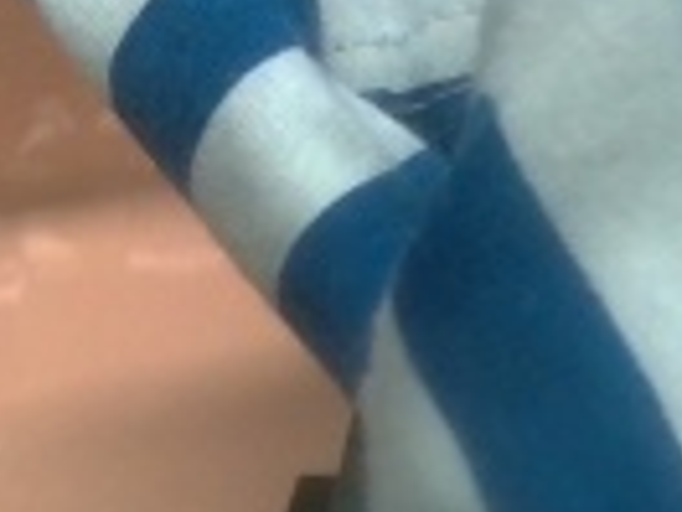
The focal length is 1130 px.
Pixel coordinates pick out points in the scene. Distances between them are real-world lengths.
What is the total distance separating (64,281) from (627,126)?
6.35 inches

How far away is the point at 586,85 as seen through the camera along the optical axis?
0.064 meters

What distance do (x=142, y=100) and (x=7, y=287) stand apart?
12.1 centimetres

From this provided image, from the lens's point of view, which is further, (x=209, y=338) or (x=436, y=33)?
(x=209, y=338)

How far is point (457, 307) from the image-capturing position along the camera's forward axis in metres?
0.068

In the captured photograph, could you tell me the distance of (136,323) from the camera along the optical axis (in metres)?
0.205

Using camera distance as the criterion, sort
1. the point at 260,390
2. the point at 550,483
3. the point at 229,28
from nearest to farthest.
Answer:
the point at 550,483 → the point at 229,28 → the point at 260,390

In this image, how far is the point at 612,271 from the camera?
0.204ft

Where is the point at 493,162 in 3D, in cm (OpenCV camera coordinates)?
(0.9, -0.5, 6.7)

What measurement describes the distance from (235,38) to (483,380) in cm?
4.1

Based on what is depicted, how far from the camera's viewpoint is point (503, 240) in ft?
0.217

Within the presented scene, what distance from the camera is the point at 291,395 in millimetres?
197

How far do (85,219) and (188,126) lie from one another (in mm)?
125

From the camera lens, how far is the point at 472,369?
0.067 meters

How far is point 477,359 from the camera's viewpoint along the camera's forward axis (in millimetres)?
67

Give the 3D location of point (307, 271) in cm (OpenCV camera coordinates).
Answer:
(-0.2, 0.1, 9.0)

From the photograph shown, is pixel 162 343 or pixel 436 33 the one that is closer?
pixel 436 33

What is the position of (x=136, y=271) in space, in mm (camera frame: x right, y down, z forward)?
(-36, 3, 210)

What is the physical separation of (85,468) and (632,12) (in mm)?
150

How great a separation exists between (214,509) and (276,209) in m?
0.106

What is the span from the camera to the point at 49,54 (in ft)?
0.631

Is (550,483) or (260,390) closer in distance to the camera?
(550,483)

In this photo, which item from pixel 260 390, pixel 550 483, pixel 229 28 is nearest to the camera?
pixel 550 483
